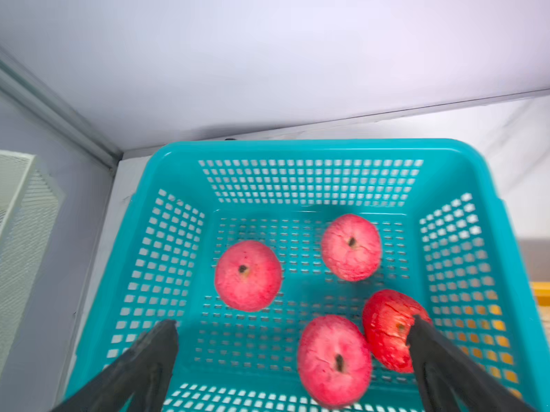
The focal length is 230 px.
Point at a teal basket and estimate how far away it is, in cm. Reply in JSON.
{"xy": [293, 151], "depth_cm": 25.0}
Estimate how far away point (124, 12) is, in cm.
25.4
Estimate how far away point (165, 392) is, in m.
0.09
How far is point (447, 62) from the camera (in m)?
0.34
